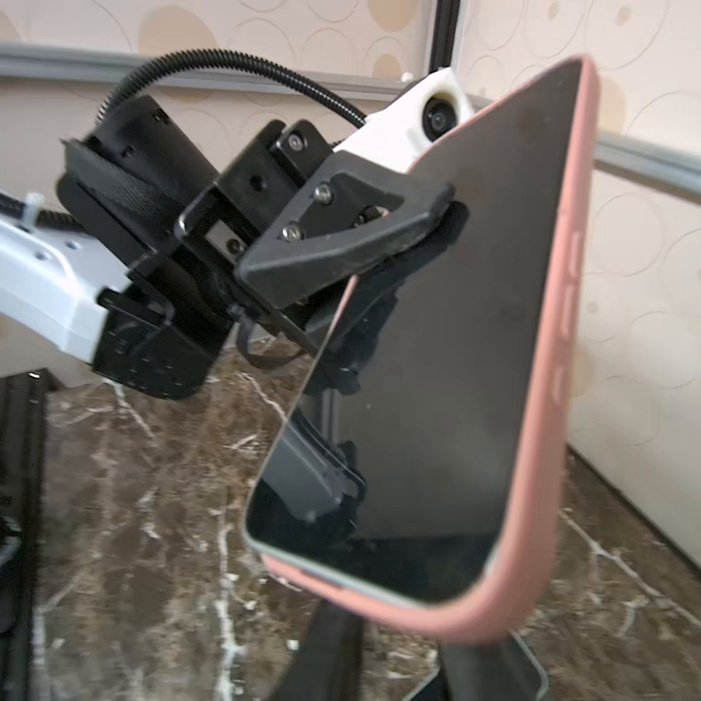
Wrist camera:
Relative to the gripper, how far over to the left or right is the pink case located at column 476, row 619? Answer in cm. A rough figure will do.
right: 1 centimetre
